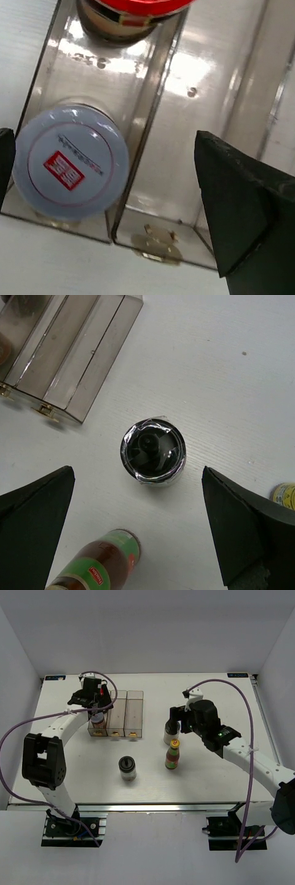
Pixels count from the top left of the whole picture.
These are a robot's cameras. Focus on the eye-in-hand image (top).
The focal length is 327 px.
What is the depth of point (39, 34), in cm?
26.0
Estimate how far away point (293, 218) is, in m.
0.067
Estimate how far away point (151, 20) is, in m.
0.141
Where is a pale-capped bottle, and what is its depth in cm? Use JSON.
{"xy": [71, 159], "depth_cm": 16.9}
